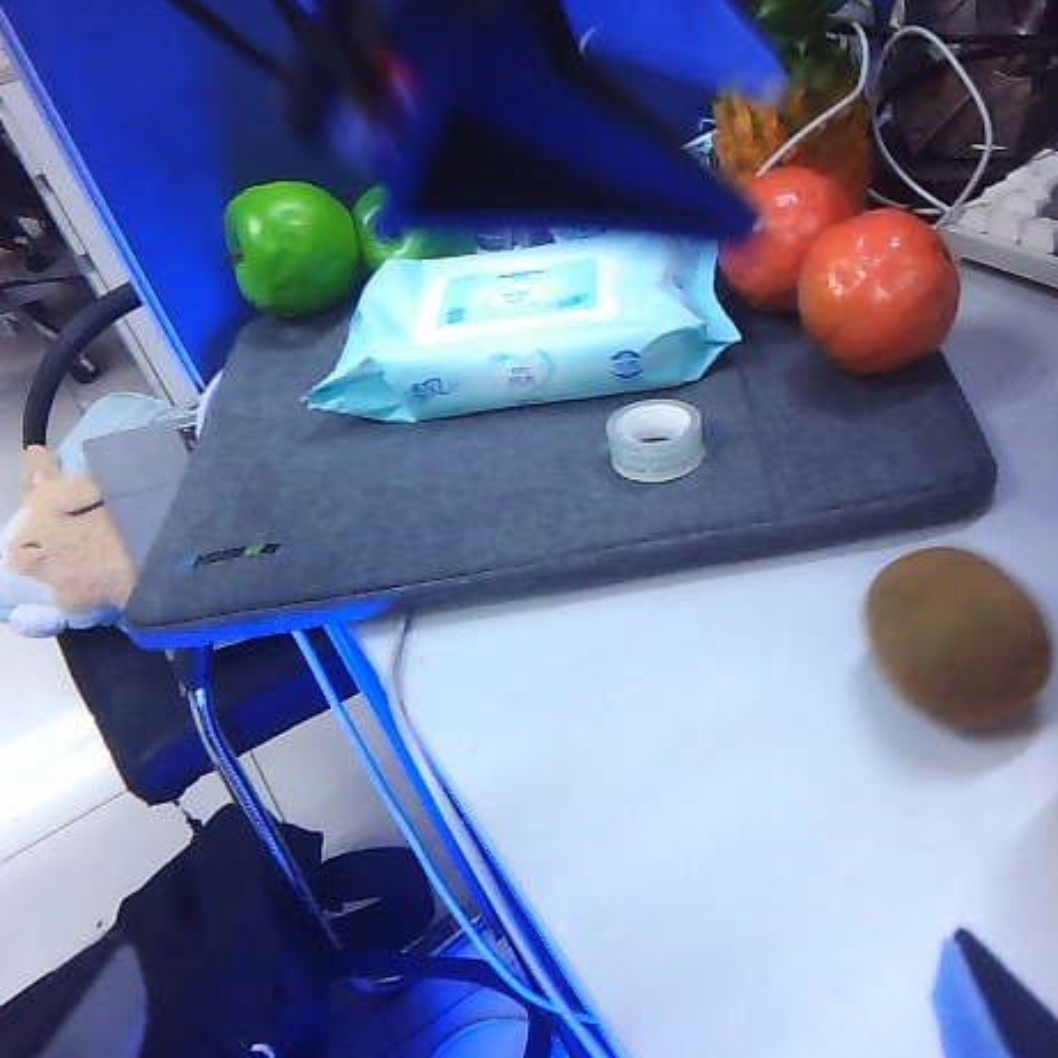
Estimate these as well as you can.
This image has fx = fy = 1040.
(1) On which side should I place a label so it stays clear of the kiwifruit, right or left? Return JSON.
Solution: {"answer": "left"}
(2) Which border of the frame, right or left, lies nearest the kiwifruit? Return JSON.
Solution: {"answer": "right"}
